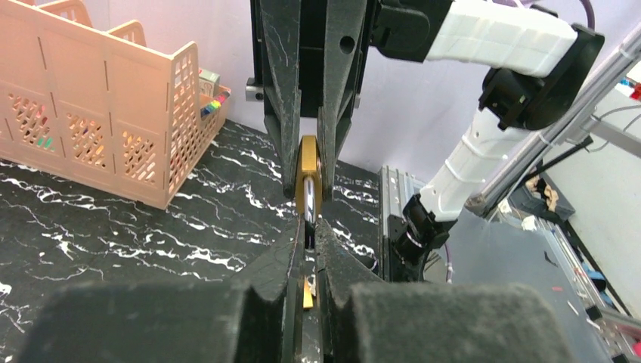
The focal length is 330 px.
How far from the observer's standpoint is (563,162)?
2735 millimetres

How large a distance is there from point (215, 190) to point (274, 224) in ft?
0.44

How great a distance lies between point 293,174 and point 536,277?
2.729 ft

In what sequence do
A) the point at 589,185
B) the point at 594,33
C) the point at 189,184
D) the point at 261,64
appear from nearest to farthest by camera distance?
the point at 261,64
the point at 594,33
the point at 189,184
the point at 589,185

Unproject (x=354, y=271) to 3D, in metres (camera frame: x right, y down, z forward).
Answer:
(0.010, 0.022, 0.084)

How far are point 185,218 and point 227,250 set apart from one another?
0.310 feet

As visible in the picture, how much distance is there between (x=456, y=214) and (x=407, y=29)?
0.38 meters

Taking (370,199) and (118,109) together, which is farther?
(370,199)

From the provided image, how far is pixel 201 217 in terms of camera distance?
577 mm

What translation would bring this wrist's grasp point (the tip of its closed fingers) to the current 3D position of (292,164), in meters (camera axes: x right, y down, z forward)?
(-0.009, -0.028, 0.019)

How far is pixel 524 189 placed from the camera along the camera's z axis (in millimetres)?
2447

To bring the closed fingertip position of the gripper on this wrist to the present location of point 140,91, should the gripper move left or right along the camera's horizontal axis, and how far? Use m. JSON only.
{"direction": "left", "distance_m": 0.225}

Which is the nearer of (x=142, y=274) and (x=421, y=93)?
(x=142, y=274)

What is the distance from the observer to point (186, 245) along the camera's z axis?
526 mm

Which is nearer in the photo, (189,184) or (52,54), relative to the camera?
(52,54)

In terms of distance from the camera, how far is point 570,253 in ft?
2.90

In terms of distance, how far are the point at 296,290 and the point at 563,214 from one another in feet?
10.06

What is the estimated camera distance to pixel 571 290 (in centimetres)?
77.2

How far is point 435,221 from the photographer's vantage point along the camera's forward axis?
1.860ft

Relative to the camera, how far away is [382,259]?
642 mm

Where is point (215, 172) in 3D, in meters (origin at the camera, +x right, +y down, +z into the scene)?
(-0.202, -0.024, 0.670)

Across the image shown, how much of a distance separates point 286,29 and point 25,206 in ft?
1.77

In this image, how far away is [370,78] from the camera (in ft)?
2.44

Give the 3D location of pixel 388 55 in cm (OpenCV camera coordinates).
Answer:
(6.6, -11.5, 29.0)

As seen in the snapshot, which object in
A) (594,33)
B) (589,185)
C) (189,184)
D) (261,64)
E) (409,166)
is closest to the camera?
(261,64)

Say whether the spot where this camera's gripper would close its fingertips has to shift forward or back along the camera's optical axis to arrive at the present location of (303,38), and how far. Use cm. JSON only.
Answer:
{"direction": "forward", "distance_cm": 4.3}

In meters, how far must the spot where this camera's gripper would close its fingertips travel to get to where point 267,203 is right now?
0.51
